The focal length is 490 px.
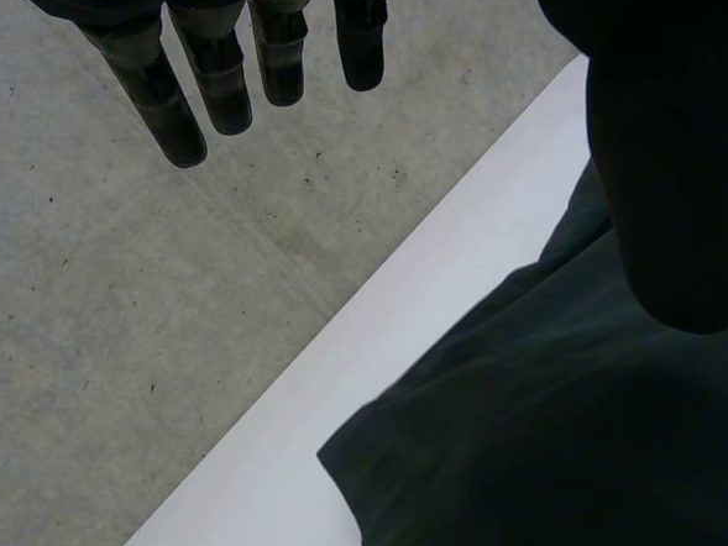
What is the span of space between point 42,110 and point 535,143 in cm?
56.4

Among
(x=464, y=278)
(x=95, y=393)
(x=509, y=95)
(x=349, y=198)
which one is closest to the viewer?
(x=464, y=278)

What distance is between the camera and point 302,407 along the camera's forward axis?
0.485 metres

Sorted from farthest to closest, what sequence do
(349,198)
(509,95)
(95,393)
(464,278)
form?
(509,95) → (349,198) → (95,393) → (464,278)

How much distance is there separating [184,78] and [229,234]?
190 mm

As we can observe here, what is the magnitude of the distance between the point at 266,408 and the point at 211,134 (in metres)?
0.333

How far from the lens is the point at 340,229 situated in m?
0.656

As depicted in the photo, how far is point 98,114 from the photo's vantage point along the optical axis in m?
0.541

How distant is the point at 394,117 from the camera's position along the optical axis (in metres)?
0.699

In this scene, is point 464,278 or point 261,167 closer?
point 464,278

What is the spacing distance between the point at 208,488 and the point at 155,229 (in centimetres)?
28.9

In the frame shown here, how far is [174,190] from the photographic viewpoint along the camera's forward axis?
0.570 m

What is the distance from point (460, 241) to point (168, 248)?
0.332m

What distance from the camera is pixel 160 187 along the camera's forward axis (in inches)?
22.21

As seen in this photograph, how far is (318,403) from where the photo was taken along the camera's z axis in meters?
0.463

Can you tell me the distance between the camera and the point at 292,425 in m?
0.465

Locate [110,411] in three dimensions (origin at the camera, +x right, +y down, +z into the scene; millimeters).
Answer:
(-276, 152, 532)

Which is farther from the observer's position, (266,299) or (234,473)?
(266,299)

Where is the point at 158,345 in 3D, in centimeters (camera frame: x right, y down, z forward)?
(-23.3, 8.2, 55.5)

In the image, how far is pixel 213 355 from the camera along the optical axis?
58.0 cm

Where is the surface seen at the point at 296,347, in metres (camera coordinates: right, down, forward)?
(-0.086, 0.096, 0.622)

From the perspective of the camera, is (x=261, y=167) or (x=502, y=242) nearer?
(x=502, y=242)

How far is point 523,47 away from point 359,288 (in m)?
0.510
